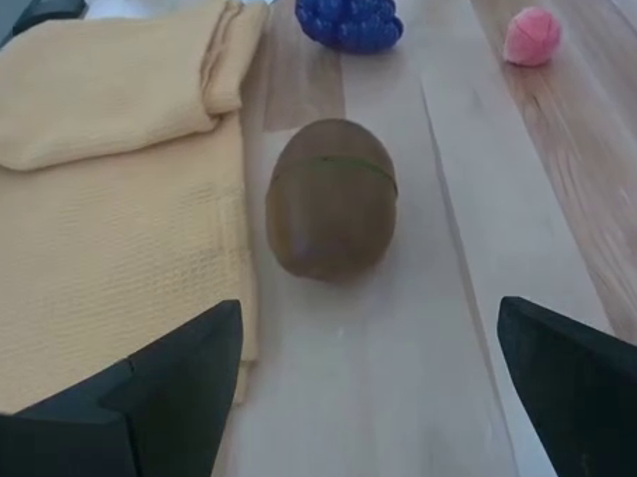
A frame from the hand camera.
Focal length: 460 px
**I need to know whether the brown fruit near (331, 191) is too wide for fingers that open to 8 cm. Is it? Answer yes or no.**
no

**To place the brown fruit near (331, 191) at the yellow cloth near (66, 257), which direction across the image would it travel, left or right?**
left

